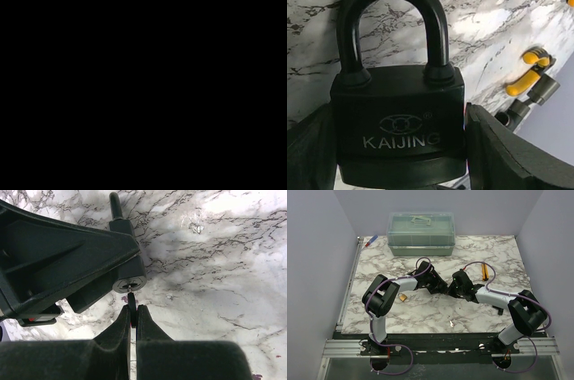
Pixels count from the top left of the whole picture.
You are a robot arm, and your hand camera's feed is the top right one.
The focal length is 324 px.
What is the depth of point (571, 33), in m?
0.481
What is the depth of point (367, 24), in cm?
13.5
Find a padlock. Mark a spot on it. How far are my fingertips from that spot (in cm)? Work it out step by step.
Where the fingertips would meet: at (403, 111), depth: about 14.9 cm
Padlock: at (396, 104), depth: about 12.0 cm
Forward = object depth - fingertip depth = 12.0 - 14.9 = -2.9 cm
Right of the fingertips: about -0.1 cm
Down from the fingertips: about -0.6 cm
Straight-line distance = sqrt(forward^2 + right^2 + down^2) = sqrt((-2.9)^2 + (-0.1)^2 + (-0.6)^2) = 3.0 cm
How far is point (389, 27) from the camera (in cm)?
14.8
